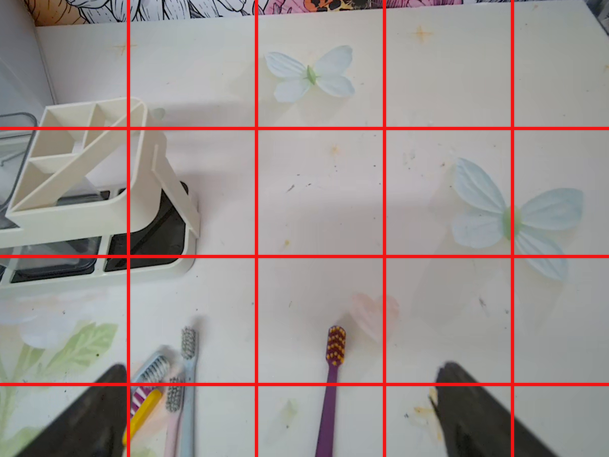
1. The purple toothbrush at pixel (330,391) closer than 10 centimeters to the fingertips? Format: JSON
{"value": false}
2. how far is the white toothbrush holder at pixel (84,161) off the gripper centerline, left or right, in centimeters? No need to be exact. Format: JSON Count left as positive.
{"left_cm": 12}
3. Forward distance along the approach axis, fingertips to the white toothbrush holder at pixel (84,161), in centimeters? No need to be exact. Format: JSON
{"value_cm": 13}
